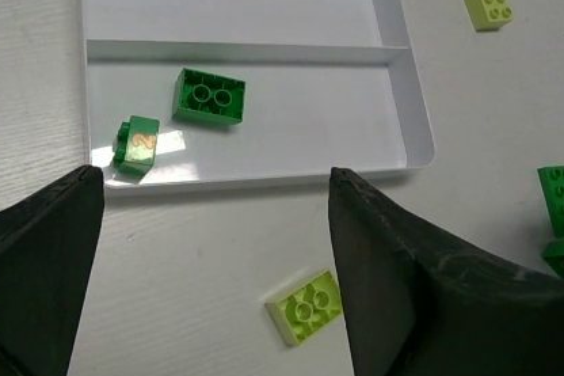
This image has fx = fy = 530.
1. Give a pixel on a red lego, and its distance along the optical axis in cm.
not in view
2. Locate a pale yellow-green lego and estimate the distance from the camera (cm).
(x=305, y=306), 36.2 centimeters
